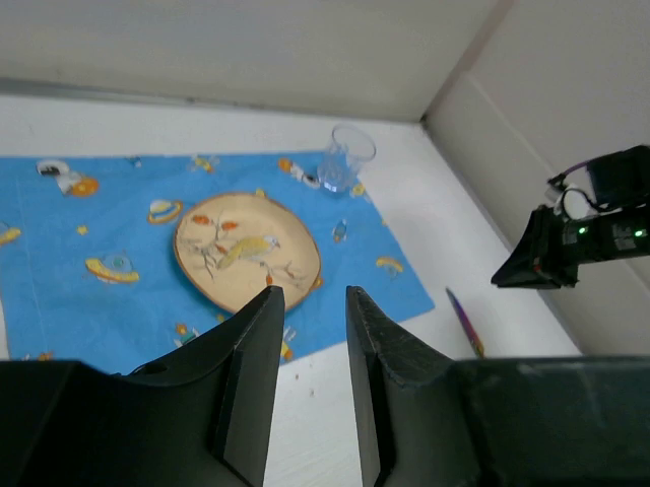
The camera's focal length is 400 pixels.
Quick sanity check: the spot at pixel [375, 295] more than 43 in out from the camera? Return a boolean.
False

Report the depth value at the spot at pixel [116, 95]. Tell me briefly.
The estimated depth of the spot at pixel [116, 95] from the camera is 0.63 m.

